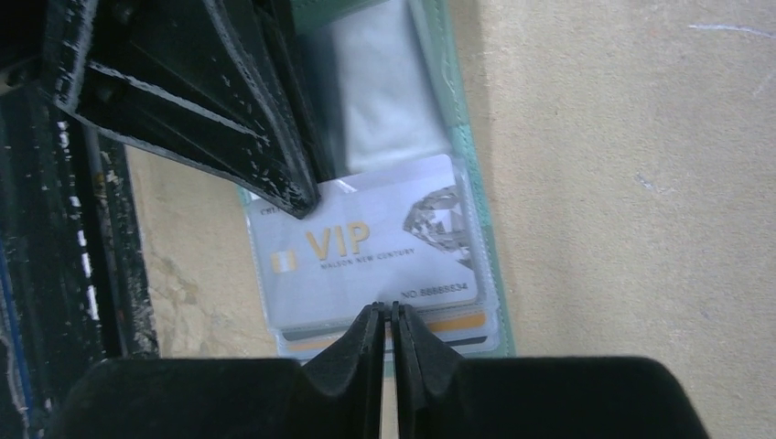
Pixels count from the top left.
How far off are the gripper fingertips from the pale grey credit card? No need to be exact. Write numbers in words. three centimetres
